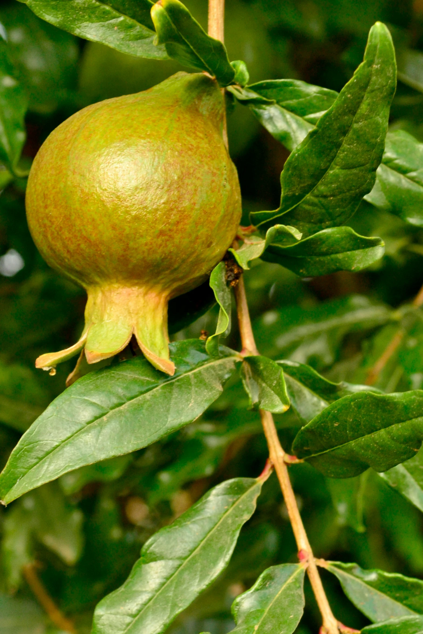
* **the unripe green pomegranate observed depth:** 213 millimetres
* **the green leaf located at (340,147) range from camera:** 223 millimetres
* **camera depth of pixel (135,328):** 225 millimetres
